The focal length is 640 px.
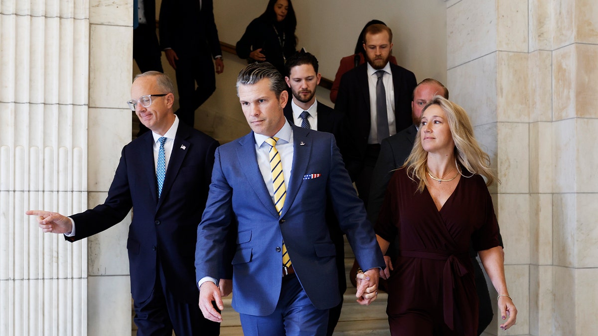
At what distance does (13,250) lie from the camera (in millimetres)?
3736

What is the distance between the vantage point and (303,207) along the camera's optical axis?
2988 millimetres

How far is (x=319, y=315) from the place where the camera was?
9.72 feet

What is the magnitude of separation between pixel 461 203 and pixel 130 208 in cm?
189

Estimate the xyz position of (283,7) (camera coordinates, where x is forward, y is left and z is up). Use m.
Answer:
(6.56, 0.15, 1.64)

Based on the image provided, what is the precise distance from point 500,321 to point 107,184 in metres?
2.95

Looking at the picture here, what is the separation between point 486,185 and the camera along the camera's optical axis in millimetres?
3695

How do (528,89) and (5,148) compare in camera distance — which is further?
(528,89)

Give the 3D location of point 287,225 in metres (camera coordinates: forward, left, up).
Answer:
(2.95, 0.05, -0.26)

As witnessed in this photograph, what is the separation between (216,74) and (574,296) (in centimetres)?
522

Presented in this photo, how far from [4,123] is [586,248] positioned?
3911 mm

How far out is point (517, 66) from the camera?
189 inches

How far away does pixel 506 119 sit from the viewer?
4.76 m

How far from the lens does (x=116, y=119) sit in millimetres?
3963

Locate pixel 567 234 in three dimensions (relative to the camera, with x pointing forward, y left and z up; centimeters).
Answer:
(459, -192, -48)

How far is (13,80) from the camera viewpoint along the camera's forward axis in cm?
374

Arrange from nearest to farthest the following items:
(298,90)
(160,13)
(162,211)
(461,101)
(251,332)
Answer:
(251,332)
(162,211)
(298,90)
(461,101)
(160,13)

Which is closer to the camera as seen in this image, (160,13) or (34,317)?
(34,317)

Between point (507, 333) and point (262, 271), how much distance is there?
2.58m

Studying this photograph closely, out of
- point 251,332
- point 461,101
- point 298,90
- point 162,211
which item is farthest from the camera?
point 461,101

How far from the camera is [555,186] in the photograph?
4.71 m

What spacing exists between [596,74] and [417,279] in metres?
2.32

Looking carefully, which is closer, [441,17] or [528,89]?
[528,89]
